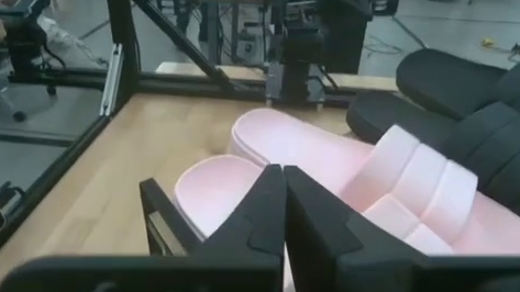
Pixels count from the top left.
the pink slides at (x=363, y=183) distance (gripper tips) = 141 mm
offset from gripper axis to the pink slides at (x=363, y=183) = 63 mm to the right, then 62 mm down
